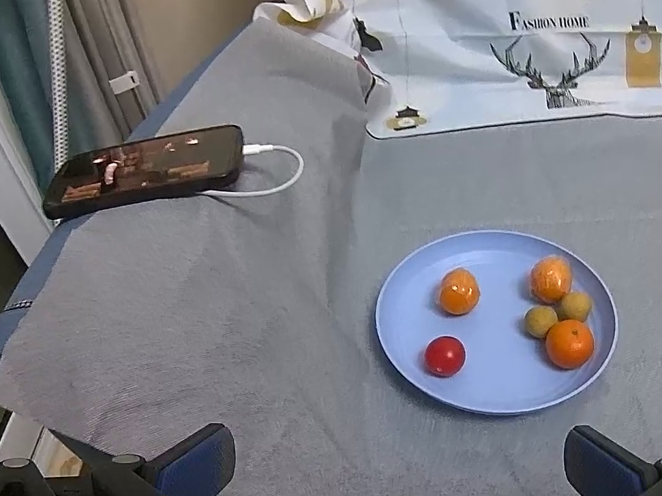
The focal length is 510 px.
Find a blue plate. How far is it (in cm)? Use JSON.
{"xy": [506, 375], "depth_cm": 39.2}
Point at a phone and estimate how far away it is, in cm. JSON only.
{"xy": [184, 163], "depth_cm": 34.6}
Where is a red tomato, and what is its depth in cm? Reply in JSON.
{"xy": [445, 354], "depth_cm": 38.7}
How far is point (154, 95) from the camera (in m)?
0.954
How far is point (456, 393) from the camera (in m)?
0.384
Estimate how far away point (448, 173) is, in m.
0.600
